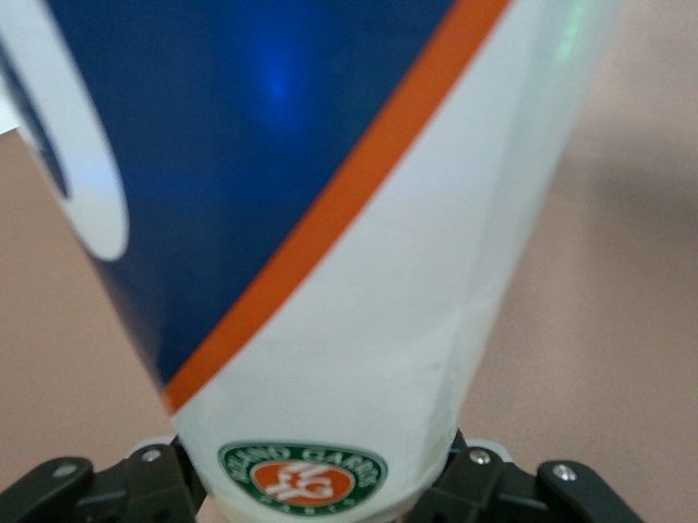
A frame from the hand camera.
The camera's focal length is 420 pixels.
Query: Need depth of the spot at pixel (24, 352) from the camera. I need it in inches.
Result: About 9 in.
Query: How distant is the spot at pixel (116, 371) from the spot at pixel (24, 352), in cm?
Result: About 5 cm.
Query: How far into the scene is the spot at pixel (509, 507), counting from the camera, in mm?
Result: About 102 mm.
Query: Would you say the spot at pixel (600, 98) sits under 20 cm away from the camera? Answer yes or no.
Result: No.
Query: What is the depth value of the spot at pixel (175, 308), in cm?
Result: About 7 cm.
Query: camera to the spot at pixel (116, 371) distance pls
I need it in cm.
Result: About 22 cm.
